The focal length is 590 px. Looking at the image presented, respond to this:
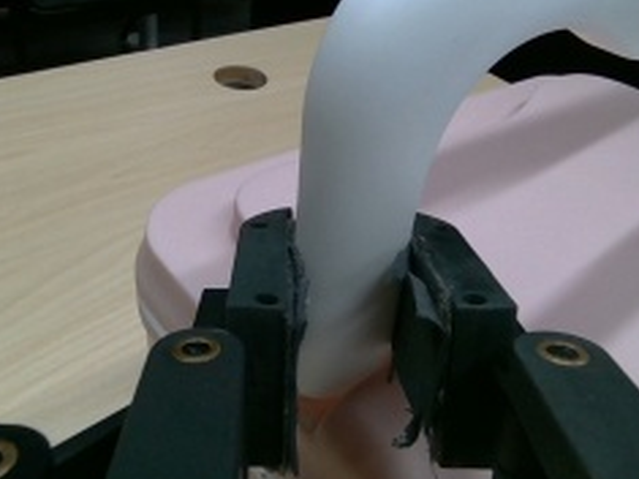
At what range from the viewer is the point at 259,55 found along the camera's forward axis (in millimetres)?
579

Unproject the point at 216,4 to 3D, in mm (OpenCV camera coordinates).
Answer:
(-402, -914, 2260)

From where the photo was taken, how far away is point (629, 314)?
5.49 inches

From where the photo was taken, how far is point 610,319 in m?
0.136

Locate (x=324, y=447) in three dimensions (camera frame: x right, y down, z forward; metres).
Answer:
(0.001, 0.032, 0.092)

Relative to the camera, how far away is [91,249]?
0.342m

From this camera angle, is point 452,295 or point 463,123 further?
point 463,123

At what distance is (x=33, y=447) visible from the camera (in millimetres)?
59

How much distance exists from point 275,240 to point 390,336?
26 millimetres

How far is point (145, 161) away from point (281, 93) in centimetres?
15.9

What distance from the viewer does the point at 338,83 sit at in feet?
0.260

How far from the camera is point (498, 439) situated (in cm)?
7.6

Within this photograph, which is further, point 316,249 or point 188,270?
point 188,270

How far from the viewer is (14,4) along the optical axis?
1128 millimetres

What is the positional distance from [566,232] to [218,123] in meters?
0.346

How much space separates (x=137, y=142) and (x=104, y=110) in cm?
5.3

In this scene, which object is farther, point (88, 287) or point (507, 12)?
point (88, 287)

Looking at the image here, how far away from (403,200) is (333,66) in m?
0.023

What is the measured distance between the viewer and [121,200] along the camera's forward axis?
0.381m

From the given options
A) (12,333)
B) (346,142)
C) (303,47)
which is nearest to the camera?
(346,142)

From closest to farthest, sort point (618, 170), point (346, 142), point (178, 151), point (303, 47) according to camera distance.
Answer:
point (346, 142)
point (618, 170)
point (178, 151)
point (303, 47)

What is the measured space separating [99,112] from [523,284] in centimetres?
39.7

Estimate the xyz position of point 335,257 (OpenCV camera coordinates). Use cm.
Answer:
(0.2, 0.3, 9.0)
